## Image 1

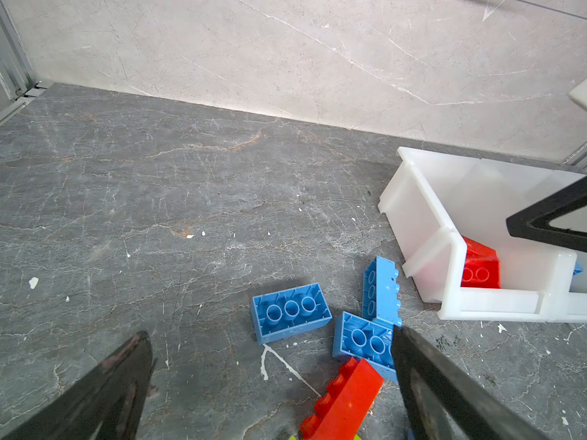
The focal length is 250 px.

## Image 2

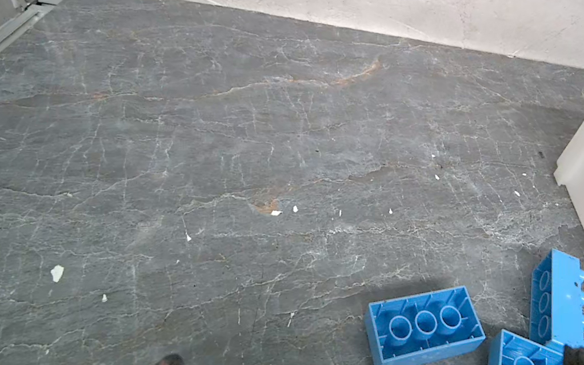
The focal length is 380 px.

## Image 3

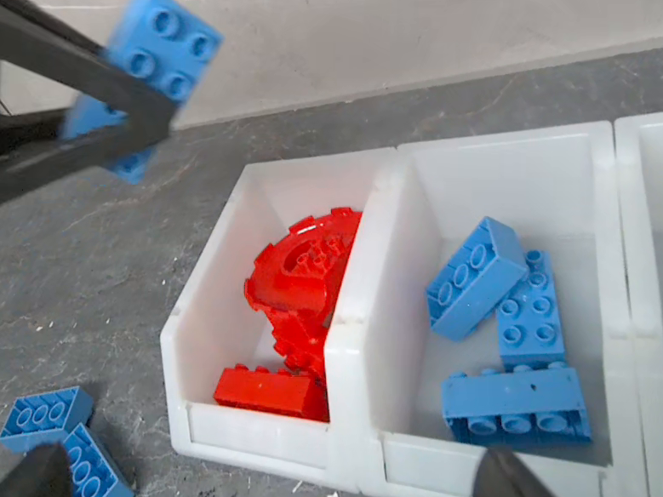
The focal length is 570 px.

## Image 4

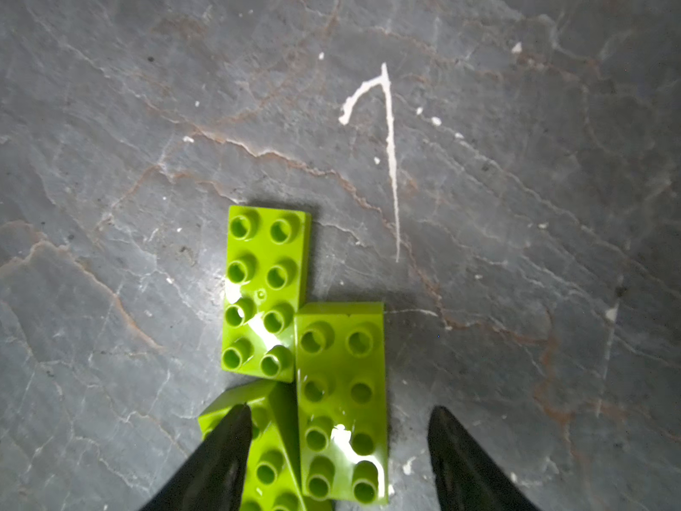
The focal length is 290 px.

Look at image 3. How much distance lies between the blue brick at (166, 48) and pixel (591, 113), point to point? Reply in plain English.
As the crow flies, the blue brick at (166, 48) to pixel (591, 113) is 35.5 centimeters.
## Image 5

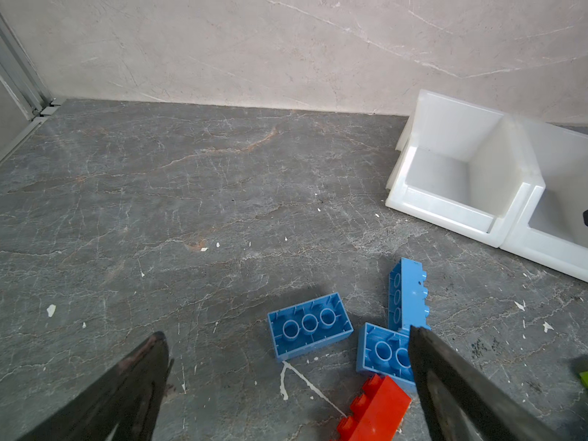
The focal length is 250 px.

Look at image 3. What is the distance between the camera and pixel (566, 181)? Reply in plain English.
Looking through the camera, pixel (566, 181) is about 33.8 centimeters away.
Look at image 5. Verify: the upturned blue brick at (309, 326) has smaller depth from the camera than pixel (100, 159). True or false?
true
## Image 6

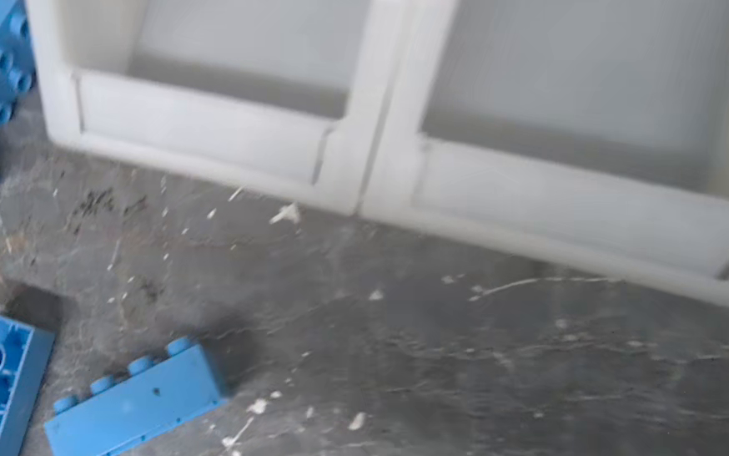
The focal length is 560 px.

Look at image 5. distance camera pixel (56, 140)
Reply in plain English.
Along the camera's viewing axis, pixel (56, 140) is 33.4 centimeters out.
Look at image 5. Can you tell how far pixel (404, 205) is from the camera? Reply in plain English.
Seen from the camera, pixel (404, 205) lies at a depth of 29.3 centimeters.
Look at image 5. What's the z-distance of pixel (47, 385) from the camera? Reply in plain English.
The range from the camera to pixel (47, 385) is 18.3 centimeters.
